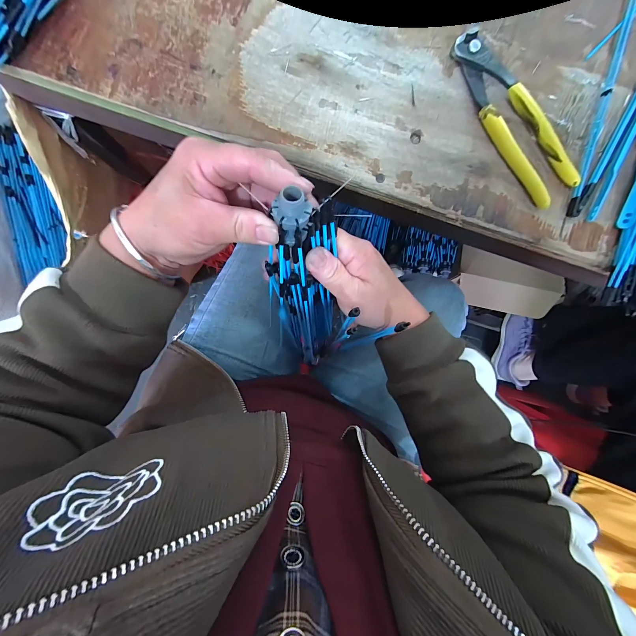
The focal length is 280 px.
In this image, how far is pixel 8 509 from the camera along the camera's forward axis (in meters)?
0.119

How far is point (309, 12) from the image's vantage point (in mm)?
252

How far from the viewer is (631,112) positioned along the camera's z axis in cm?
27.0

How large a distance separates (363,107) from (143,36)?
19.7 centimetres

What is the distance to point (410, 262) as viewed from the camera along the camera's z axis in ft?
2.520

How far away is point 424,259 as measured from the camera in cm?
72.8

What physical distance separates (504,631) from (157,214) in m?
0.262

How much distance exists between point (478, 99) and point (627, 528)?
656 mm

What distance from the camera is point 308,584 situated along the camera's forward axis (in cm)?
12.3

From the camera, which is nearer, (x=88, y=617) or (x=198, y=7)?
(x=88, y=617)

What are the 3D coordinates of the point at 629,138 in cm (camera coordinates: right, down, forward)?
(29.2, -16.8, 26.6)

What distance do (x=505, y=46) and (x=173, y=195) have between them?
1.097 feet

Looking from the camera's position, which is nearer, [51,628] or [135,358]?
[51,628]

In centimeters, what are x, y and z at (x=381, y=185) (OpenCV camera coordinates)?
(5.7, -12.0, 25.7)

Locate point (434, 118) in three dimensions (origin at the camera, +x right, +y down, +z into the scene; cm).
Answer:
(10.8, -18.4, 26.2)

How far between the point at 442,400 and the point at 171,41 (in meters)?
0.381

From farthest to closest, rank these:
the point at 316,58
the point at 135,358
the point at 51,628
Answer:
the point at 316,58
the point at 135,358
the point at 51,628

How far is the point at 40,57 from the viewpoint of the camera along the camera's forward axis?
0.235 m

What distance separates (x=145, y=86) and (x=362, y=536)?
1.196 ft

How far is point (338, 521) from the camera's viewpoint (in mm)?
155

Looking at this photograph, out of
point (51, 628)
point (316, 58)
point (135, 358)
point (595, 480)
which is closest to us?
point (51, 628)

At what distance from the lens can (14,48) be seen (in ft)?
0.735

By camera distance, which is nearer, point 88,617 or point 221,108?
point 88,617
